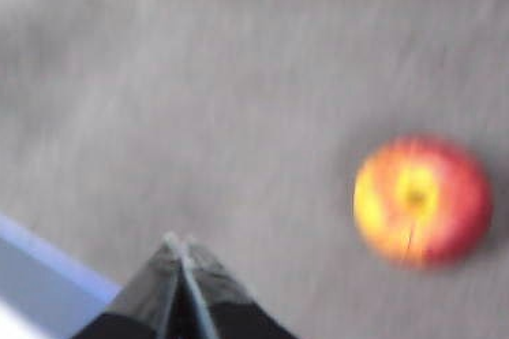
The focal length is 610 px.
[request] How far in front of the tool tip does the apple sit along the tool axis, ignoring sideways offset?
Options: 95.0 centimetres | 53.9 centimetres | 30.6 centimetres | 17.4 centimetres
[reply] 17.4 centimetres
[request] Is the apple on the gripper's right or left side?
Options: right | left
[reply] right
